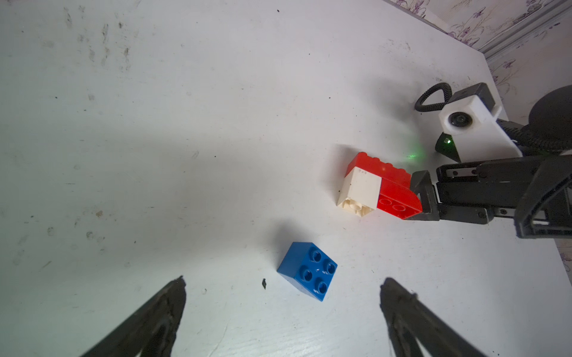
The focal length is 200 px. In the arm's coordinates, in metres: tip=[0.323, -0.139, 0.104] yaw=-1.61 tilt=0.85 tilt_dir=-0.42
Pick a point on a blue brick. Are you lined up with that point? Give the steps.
Blue brick: at (308, 270)
Going straight down, the gripper lands at: (241, 268)
Error right in the image ≈ 0.046 m
Error up in the image ≈ 0.000 m
Image right, in the arm's axes = (cos(yaw), sin(yaw)) = (cos(-1.61), sin(-1.61)) = (-0.039, -0.999)
Image up, in the arm's axes = (-sin(yaw), cos(yaw)) = (0.999, -0.039)
Move = error right * image right + error up * image up = 0.046 * (-0.039, -0.999) + 0.000 * (0.999, -0.039) = (-0.002, -0.046) m
Goal = tip + move = (0.323, -0.139) + (-0.002, -0.046) = (0.321, -0.185) m
Distance to move = sqrt((-0.002)^2 + (-0.046)^2) = 0.046 m
Lined up (within 0.02 m)? 0.046 >= 0.02, so no
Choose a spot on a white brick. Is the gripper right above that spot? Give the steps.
White brick: at (359, 193)
Going straight down, the gripper lands at: (241, 268)
Error right in the image ≈ 0.121 m
Error up in the image ≈ 0.069 m
Image right, in the arm's axes = (cos(yaw), sin(yaw)) = (cos(-1.61), sin(-1.61)) = (-0.039, -0.999)
Image up, in the arm's axes = (-sin(yaw), cos(yaw)) = (0.999, -0.039)
Move = error right * image right + error up * image up = 0.121 * (-0.039, -0.999) + 0.069 * (0.999, -0.039) = (0.064, -0.124) m
Goal = tip + move = (0.323, -0.139) + (0.064, -0.124) = (0.387, -0.263) m
Distance to move = sqrt(0.064^2 + (-0.124)^2) = 0.140 m
Lined up (within 0.02 m)? 0.140 >= 0.02, so no
